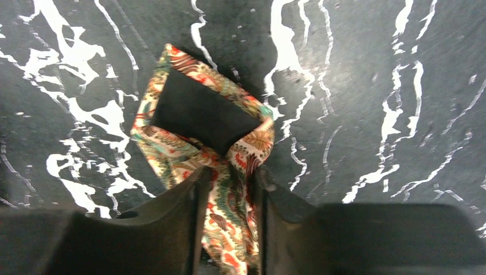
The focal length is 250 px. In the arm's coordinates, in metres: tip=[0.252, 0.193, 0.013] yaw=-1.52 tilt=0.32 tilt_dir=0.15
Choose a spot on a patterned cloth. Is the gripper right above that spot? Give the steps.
Patterned cloth: at (174, 157)
Going straight down, the gripper lands at: (230, 169)
Offset right in the image ≈ -0.029 m
Offset up in the image ≈ 0.014 m
Image right, in the arm's axes = (cos(yaw), sin(yaw)) = (cos(-1.52), sin(-1.52)) = (0.051, -0.999)
Image up, in the arm's axes = (-sin(yaw), cos(yaw)) = (0.999, 0.051)
Move = offset right × image right + offset up × image up = -0.029 × (0.051, -0.999) + 0.014 × (0.999, 0.051) = (0.013, 0.030) m
Target = tip + move = (0.252, 0.193) + (0.013, 0.030) = (0.265, 0.223) m
Length of the move = √(0.013² + 0.030²) = 0.033 m
Lined up (within 0.02 m)? 0.033 ≥ 0.02, so no
